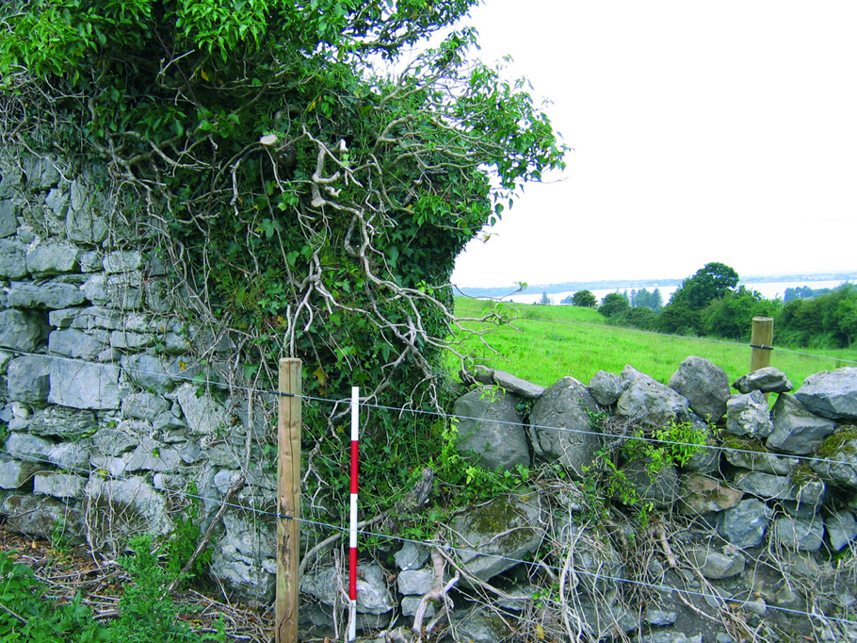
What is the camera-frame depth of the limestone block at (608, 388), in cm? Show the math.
Opposite edges: (620, 375), (598, 403)
True size parallel to the image plane ~ 24.5 cm
Size in the image = sqrt((620 - 598)**2 + (403 - 375)**2) = 36 px
Focal length ~ 580 px
Depth = focal length * true size / size in the image = 580 * 24.5 / 36 = 394.7 cm
